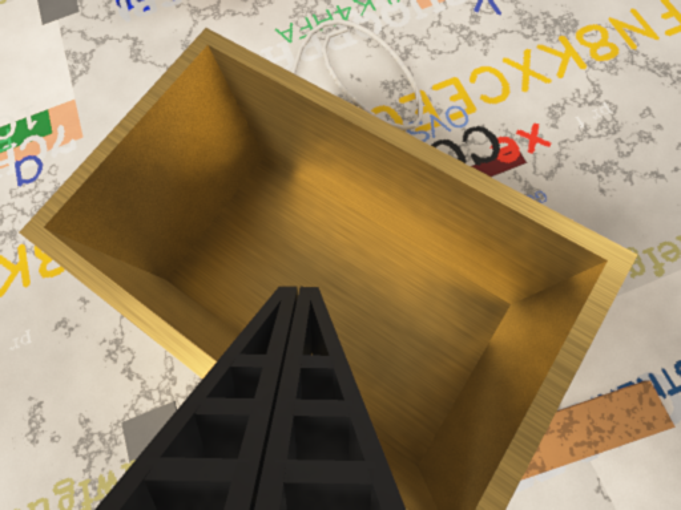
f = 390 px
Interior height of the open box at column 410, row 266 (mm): 90 millimetres
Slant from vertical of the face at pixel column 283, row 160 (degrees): 1 deg
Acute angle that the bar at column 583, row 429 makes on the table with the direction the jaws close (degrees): 19 deg
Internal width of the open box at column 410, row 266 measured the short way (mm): 98 millimetres
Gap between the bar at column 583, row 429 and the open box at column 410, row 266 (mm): 13 millimetres
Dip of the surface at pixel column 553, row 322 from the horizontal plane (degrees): 90 deg
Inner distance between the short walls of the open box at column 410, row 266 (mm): 174 millimetres
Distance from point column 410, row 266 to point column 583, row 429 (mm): 119 millimetres
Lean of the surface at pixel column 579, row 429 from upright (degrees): 90 deg
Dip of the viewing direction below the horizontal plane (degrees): 73 deg
